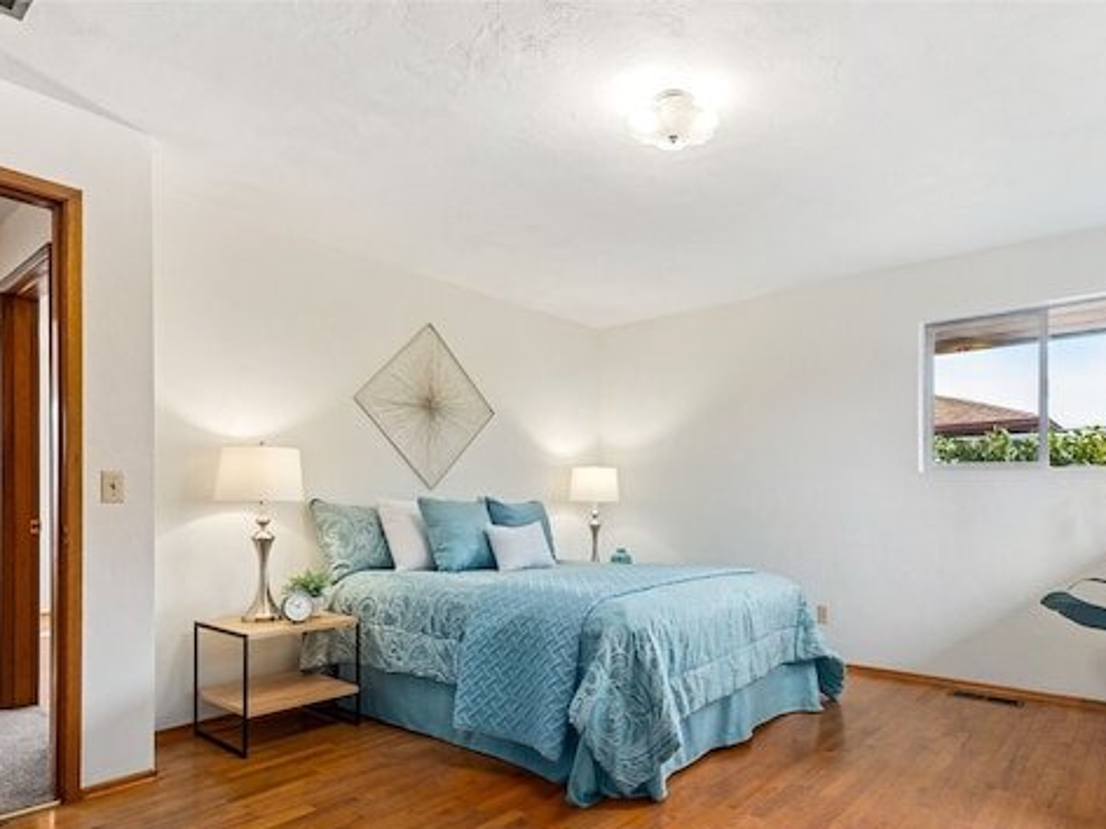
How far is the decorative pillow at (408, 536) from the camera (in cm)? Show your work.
Edges: (395, 500), (414, 571)
Physical span ≈ 39.3 cm
Span in pixels = √((414 - 395)² + (571 - 500)²) = 73 px
Focal length ≈ 710 px
Distance from the camera = focal length · physical span / span in pixels = 710 · 39.3 / 73 = 382.2 cm
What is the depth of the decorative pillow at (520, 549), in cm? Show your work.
Edges: (490, 548), (550, 548)
Physical span ≈ 32.9 cm
Span in pixels = 550 - 490 = 60 px
Distance from the camera = focal length · physical span / span in pixels = 710 · 32.9 / 60 = 389.3 cm
